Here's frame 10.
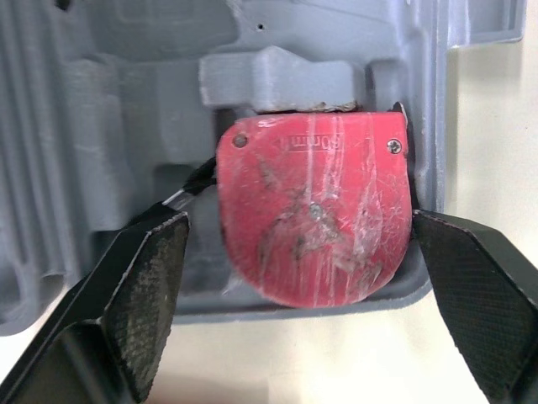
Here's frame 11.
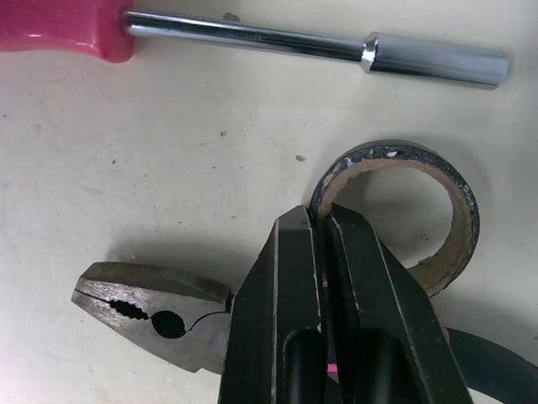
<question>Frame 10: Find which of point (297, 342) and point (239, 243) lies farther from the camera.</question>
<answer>Point (297, 342).</answer>
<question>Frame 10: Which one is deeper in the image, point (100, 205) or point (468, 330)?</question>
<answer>Point (100, 205).</answer>
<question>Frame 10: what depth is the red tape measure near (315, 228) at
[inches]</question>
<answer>3.5 inches.</answer>
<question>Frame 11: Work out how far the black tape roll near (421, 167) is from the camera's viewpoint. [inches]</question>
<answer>3.4 inches.</answer>
